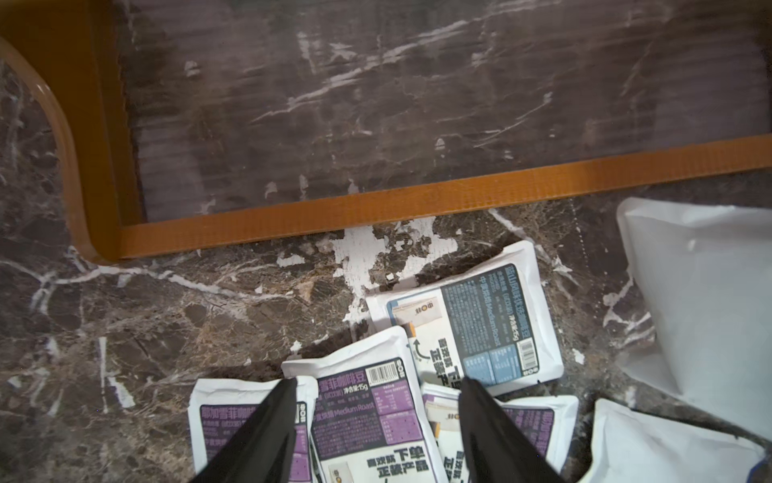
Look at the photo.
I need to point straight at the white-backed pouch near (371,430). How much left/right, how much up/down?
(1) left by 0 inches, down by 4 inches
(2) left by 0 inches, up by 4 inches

1

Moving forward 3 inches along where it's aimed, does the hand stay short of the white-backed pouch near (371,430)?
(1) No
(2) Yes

1

